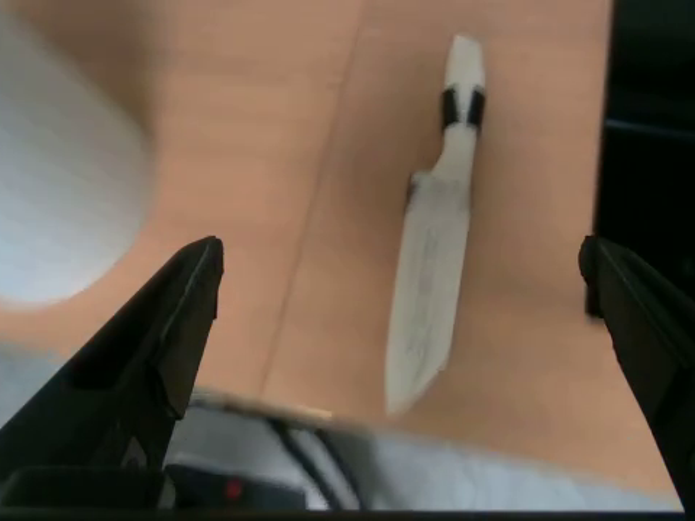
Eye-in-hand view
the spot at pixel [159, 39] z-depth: 18in
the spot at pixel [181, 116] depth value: 17in
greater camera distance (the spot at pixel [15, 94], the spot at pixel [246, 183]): The spot at pixel [246, 183]
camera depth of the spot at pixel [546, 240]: 14in
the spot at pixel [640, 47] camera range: 15in
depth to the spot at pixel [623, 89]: 15in
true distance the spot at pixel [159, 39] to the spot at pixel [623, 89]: 16in
